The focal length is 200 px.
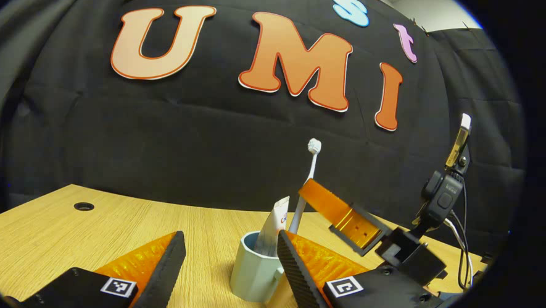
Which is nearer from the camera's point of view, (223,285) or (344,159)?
(223,285)

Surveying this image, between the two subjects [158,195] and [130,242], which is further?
[158,195]

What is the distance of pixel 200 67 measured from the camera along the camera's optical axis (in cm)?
49.6

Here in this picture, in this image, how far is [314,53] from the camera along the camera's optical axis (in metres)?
0.598

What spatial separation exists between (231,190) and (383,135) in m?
0.651

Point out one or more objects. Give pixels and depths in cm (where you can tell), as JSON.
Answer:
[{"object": "pale cup", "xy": [251, 269], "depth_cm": 22.3}, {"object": "white toothbrush", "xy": [308, 174]}, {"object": "toothpaste tube", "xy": [276, 221]}, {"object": "wooden desk", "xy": [83, 239]}]

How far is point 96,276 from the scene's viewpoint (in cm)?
4.6

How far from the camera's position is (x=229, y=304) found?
21.4cm

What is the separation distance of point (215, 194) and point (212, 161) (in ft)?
0.385

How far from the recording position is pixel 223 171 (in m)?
0.562

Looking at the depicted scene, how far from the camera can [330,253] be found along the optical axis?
0.110 meters

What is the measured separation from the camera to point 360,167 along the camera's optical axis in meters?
0.721

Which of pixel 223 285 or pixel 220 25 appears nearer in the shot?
pixel 223 285

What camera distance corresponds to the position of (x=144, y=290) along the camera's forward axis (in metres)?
0.054

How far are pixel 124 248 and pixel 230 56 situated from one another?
2.046 ft

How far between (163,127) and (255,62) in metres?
0.352

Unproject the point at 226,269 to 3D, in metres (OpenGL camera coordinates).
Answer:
(-0.075, -0.248, -0.308)

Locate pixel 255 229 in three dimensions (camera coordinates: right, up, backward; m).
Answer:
(-0.042, -0.234, -0.507)
